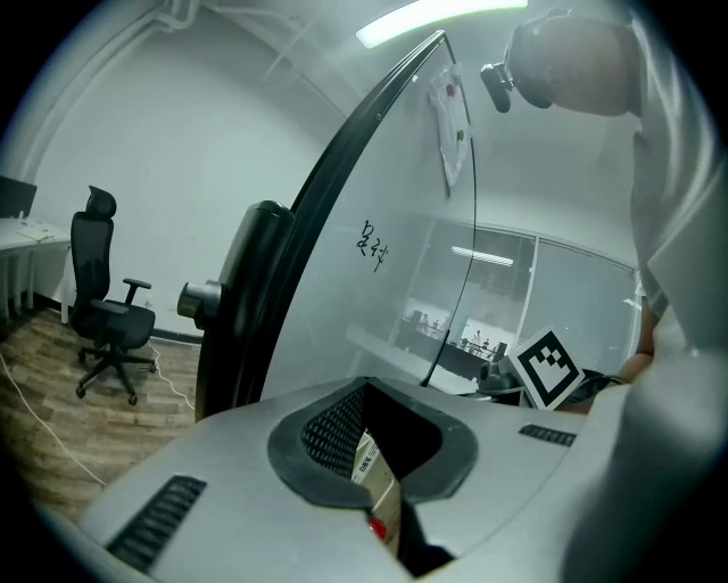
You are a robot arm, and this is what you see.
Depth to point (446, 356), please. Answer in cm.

162.1 centimetres

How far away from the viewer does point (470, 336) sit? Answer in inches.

61.1 inches

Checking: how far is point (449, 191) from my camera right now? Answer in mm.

288 millimetres

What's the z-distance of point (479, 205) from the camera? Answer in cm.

172.6 centimetres

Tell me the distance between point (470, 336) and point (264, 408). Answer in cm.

191.2 centimetres

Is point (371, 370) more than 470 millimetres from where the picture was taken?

no

